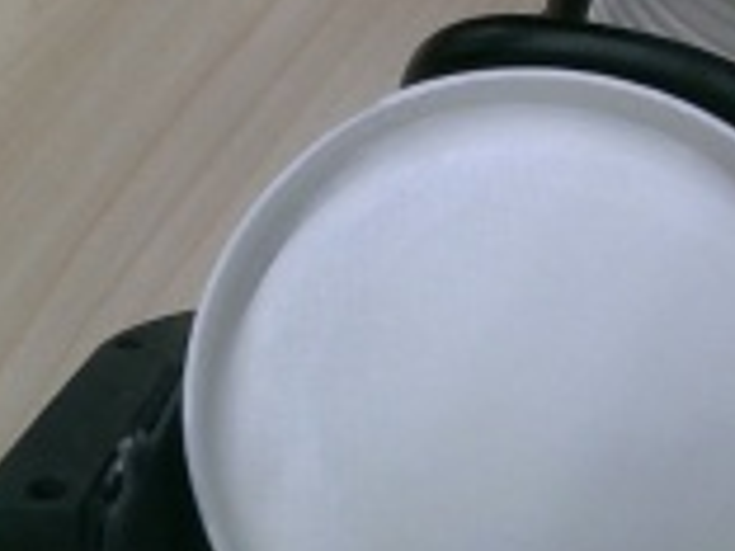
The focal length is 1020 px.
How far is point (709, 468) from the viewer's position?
7.7 cm

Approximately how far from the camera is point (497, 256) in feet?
0.27

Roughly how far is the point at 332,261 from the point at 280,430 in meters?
0.01

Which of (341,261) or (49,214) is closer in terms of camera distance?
(341,261)

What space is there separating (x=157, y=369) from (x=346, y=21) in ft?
0.61

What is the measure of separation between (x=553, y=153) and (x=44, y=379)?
178 mm

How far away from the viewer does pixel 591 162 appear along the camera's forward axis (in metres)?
0.08

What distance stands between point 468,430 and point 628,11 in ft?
0.33

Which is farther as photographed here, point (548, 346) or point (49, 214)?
point (49, 214)

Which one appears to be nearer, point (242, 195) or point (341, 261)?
point (341, 261)

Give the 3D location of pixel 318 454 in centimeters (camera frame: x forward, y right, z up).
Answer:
(8.0, -0.4, -1.4)

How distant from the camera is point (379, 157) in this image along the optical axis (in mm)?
85

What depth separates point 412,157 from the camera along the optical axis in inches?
3.35

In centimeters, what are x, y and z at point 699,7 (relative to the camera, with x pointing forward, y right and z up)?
(14.1, 4.6, 3.7)

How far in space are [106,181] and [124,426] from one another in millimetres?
180

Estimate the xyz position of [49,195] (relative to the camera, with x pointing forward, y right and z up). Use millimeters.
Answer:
(250, -76, 19)

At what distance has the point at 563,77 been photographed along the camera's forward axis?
0.271 ft

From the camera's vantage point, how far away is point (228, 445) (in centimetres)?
8.1

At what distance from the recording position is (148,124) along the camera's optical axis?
255 mm

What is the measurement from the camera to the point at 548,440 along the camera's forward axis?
78 mm
